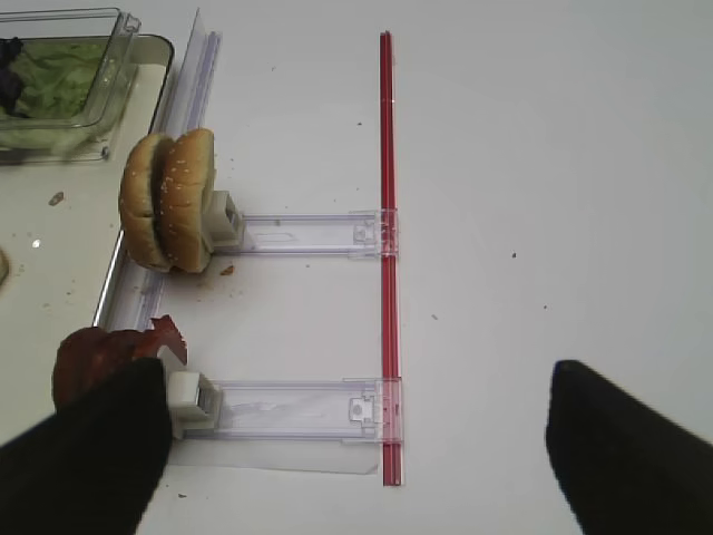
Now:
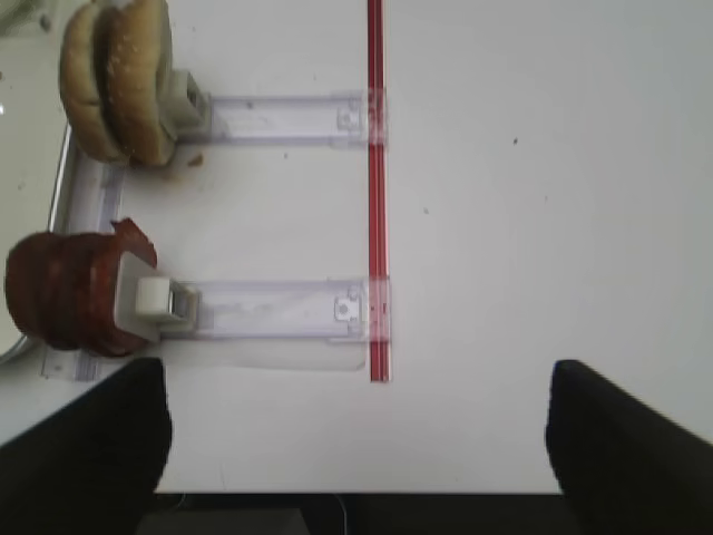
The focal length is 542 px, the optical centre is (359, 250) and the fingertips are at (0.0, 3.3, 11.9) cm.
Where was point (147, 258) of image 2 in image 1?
[180, 354]
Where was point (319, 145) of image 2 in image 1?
[337, 257]
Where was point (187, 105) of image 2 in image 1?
[225, 220]
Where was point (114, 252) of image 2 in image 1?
[152, 345]
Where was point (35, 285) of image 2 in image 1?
[80, 372]
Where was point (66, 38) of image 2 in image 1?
[129, 161]
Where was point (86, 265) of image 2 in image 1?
[127, 356]
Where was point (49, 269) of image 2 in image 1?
[93, 360]
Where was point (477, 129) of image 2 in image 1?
[479, 244]
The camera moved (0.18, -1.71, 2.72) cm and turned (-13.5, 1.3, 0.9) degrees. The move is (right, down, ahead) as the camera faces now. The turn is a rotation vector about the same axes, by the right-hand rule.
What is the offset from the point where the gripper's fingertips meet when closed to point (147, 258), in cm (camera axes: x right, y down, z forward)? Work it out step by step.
In image 1: (180, 354)
Lens distortion: small
Corrected for the turn = (180, 354) rotated by (13.5, -1.3, -0.9) degrees = (170, 228)
Shift in y = 228 − 258 = -30 px
Pixels from centre = 228 − 250 = -22 px
Depth = (focal length × move down − pixels from centre × move ahead) / shift = (542 × (-1.71) − (-22) × 2.72) / (-30) = (-926.82 − (-59.84)) / (-30) = -866.98 / (-30) = 28.9 cm
Right of the camera = (x − centre x) × depth / focal length = (147 − 359) × 28.9 / 542 = -11.3 cm
Down from the camera = (y − centre y) × depth / focal length = (258 − 250) × 28.9 / 542 = 0.4 cm
Offset = (right, down, depth) − fingertips = (-11.3, 0.4, 28.9) − (0.0, 3.3, 11.9) = (-11.3, -2.9, 17.0) cm
Is that point where the fingertips would close? no
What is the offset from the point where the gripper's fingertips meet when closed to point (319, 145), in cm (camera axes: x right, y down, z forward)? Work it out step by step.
In image 1: (337, 257)
Lens distortion: small
Corrected for the turn = (337, 257) rotated by (13.5, -1.3, -0.9) degrees = (323, 128)
Shift in y = 128 − 145 = -17 px
Pixels from centre = 128 − 250 = -122 px
Depth = (focal length × move down − pixels from centre × move ahead) / shift = (542 × (-1.71) − (-122) × 2.72) / (-17) = (-926.82 − (-331.84)) / (-17) = -594.98 / (-17) = 35.0 cm
Right of the camera = (x − centre x) × depth / focal length = (319 − 359) × 35.0 / 542 = -2.6 cm
Down from the camera = (y − centre y) × depth / focal length = (145 − 250) × 35.0 / 542 = -6.8 cm
Offset = (right, down, depth) − fingertips = (-2.6, -6.8, 35.0) − (0.0, 3.3, 11.9) = (-2.6, -10.1, 23.1) cm
Is that point where the fingertips would close? no
